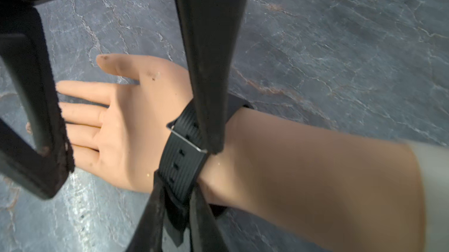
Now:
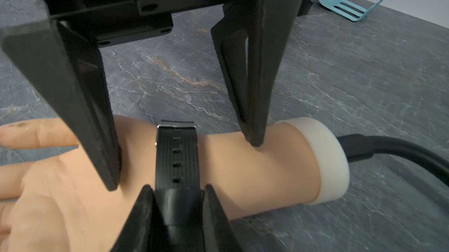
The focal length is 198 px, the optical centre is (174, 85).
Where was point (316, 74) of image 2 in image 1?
[447, 89]
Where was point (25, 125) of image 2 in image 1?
moved
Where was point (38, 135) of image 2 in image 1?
moved
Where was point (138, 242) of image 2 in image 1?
on the gripper
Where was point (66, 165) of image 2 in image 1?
moved
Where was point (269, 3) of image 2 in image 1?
moved
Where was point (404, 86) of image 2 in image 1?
out of view
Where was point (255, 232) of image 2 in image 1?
out of view
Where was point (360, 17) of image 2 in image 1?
out of view
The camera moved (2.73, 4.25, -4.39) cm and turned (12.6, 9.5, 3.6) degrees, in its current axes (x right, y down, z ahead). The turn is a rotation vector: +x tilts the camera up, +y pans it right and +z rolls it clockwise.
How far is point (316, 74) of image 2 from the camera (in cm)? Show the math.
Same point in image 1: (447, 89)
Lens distortion: small
With the camera's turn undone = (447, 89) rotated by (-12.6, -9.5, -3.6) degrees = (373, 115)
Shift in x = 373 - 316 = 57 px
Pixels from centre = 373 - 174 = 199 px
Depth = (focal length * move right - pixels from centre * move ahead) / shift = (198 * 2.73 - 199 * (-4.39)) / 57 = (540.54 - (-873.61)) / 57 = 1414.15 / 57 = 24.8 cm
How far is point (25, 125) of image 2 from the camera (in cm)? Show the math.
Same point in image 1: it moved, so can't triangulate
Estimated depth ≈ 11.9 cm
